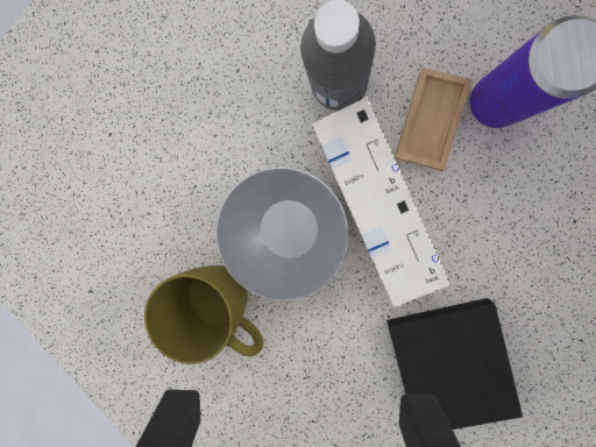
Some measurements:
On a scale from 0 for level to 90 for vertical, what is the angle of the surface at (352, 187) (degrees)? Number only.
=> 0
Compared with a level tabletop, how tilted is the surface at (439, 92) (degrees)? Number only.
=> 0
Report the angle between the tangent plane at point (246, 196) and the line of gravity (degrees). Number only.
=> 29
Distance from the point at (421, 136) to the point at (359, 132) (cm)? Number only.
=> 8.3
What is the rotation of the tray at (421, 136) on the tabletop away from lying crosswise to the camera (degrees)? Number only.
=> 75
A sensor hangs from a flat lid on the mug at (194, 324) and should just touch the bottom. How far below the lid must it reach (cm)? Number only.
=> 8.2
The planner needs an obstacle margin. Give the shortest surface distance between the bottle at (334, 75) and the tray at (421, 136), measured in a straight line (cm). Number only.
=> 4.6
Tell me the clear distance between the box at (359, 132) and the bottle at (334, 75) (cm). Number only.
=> 0.8
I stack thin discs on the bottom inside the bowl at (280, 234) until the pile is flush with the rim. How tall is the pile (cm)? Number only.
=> 5.4
